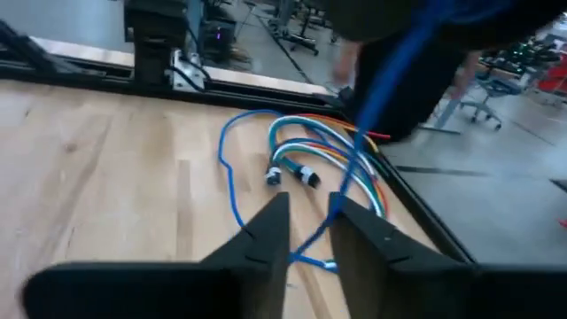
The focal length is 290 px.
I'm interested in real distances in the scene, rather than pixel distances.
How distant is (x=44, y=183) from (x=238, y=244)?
316 mm

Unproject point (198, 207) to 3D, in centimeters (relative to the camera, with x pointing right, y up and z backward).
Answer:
(-9.2, -5.6, -31.3)

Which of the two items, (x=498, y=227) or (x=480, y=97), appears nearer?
(x=498, y=227)

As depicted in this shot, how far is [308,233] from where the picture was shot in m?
0.327

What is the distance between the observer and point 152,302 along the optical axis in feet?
0.114

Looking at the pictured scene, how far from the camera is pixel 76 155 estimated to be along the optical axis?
0.325 meters

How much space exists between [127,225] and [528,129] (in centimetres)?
507.1

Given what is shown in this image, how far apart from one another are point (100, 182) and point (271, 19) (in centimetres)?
472.5

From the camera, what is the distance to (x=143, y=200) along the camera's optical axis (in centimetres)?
30.1

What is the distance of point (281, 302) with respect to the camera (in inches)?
3.03

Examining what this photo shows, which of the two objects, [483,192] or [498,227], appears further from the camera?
[483,192]

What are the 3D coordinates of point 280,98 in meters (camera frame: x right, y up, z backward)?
(-0.004, 0.119, -0.589)

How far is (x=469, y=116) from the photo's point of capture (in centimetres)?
377.5

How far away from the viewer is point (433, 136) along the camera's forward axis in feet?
9.614

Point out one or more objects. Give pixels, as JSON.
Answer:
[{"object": "cord", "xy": [383, 81]}]

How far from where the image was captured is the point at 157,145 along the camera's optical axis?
0.378 m

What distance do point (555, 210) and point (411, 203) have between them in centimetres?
283.0
